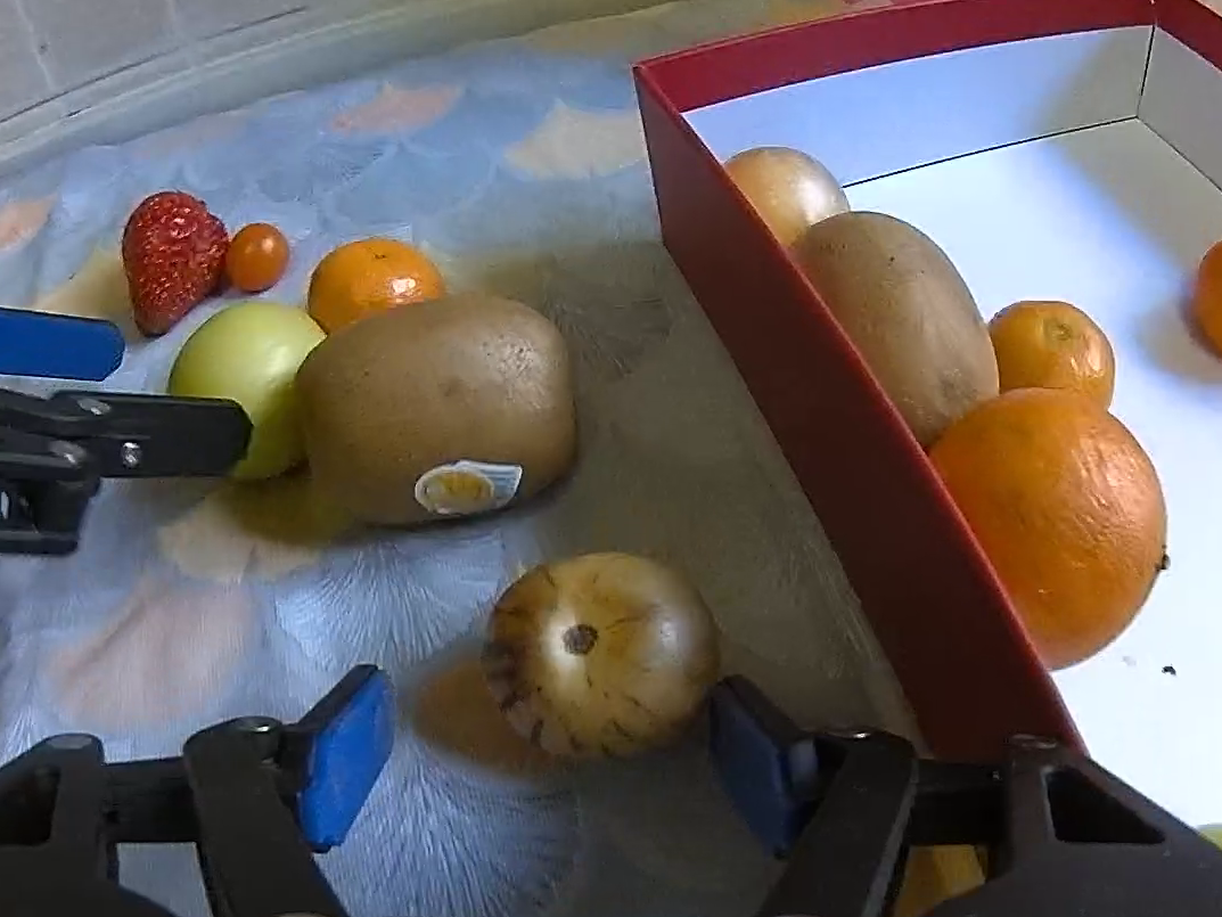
The photo places the small striped fruit at a depth of 15.1 cm.
The breadth of the small striped fruit is about 4.4 cm.
